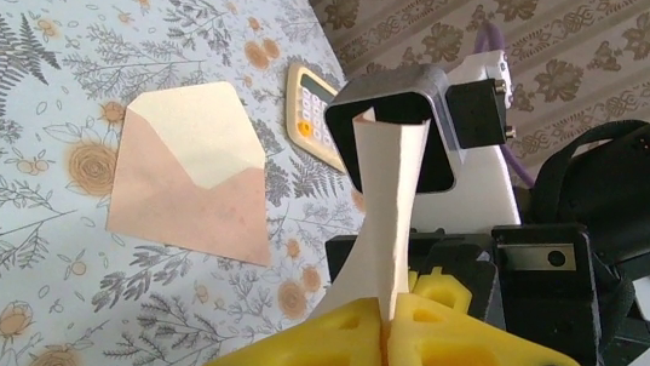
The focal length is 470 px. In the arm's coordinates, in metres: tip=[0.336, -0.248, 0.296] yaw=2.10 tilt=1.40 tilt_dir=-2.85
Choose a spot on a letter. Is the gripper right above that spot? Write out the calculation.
Letter: at (391, 198)
Where the gripper would land: below the picture
Error right in the picture ≈ -0.019 m
Error up in the picture ≈ 0.009 m
Picture right, in the arm's axes = (cos(yaw), sin(yaw)) = (cos(2.10), sin(2.10)) = (-0.505, 0.863)
Picture up, in the arm's axes = (-sin(yaw), cos(yaw)) = (-0.863, -0.505)
Move = error right · picture right + error up · picture up = -0.019 · (-0.505, 0.863) + 0.009 · (-0.863, -0.505) = (0.002, -0.021) m
Goal = tip + move = (0.336, -0.248) + (0.002, -0.021) = (0.338, -0.269) m
Distance to move = √(0.002² + (-0.021)²) = 0.021 m
Lined up (within 0.02 m)? 0.021 ≥ 0.02, so no
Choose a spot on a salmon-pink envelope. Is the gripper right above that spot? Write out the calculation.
Salmon-pink envelope: at (183, 187)
Where the gripper would land: below the picture
Error right in the picture ≈ 0.070 m
Error up in the picture ≈ 0.237 m
Picture right, in the arm's axes = (cos(yaw), sin(yaw)) = (cos(2.10), sin(2.10)) = (-0.505, 0.863)
Picture up, in the arm's axes = (-sin(yaw), cos(yaw)) = (-0.863, -0.505)
Move = error right · picture right + error up · picture up = 0.070 · (-0.505, 0.863) + 0.237 · (-0.863, -0.505) = (-0.240, -0.059) m
Goal = tip + move = (0.336, -0.248) + (-0.240, -0.059) = (0.096, -0.307) m
Distance to move = √((-0.240)² + (-0.059)²) = 0.247 m
Lined up (within 0.02 m)? 0.247 ≥ 0.02, so no
